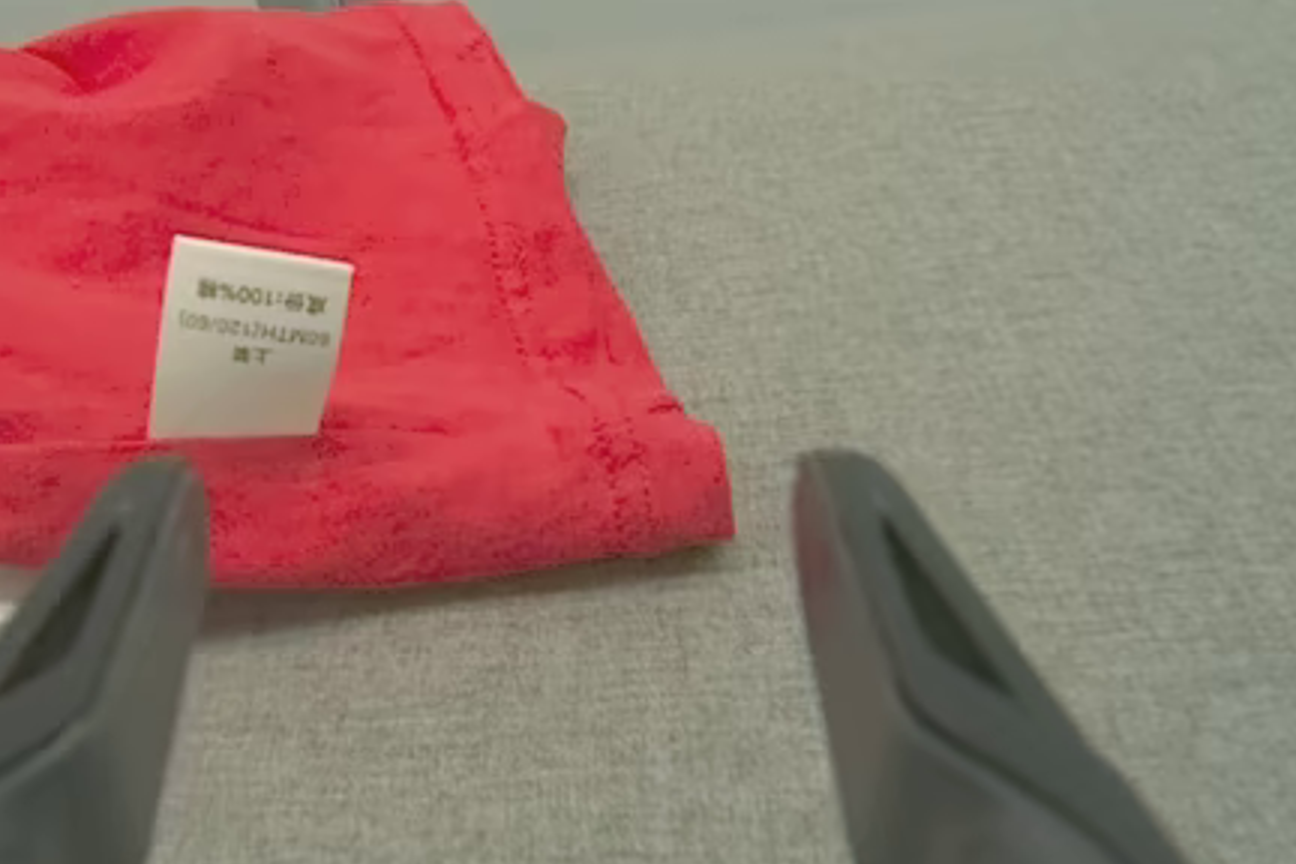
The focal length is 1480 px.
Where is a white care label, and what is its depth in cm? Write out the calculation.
Pixel: (250, 304)
Opposite edges: (160, 335), (335, 364)
Apparent span = sqrt((335 - 160)^2 + (364 - 335)^2) = 177 px
Real span: about 2.5 cm
Distance = focal length * real span / apparent span = 1480 * 2.5 / 177 = 20.9 cm
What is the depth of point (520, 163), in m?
0.293
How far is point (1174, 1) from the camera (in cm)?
40.2
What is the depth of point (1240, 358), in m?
0.260
